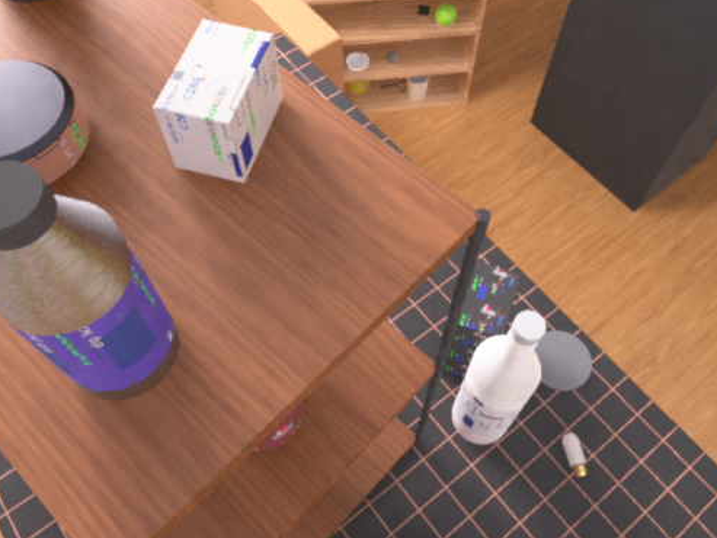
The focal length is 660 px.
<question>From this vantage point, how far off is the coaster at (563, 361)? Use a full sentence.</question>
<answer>The camera is separated from the coaster at (563, 361) by 91.9 cm.</answer>
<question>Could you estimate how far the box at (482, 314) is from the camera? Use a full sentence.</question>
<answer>The z-distance from the camera to the box at (482, 314) is 78.2 cm.</answer>
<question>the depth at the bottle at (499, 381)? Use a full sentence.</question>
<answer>Along the camera's viewing axis, the bottle at (499, 381) is 69.2 cm out.</answer>
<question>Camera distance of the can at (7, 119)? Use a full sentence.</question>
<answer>The picture puts the can at (7, 119) at a depth of 39.0 cm.</answer>
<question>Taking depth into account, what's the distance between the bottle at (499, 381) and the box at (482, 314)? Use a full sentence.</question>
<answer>Measured point to point, the bottle at (499, 381) and the box at (482, 314) are 11.1 cm apart.</answer>
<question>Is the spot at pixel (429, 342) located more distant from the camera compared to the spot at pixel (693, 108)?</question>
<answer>no</answer>
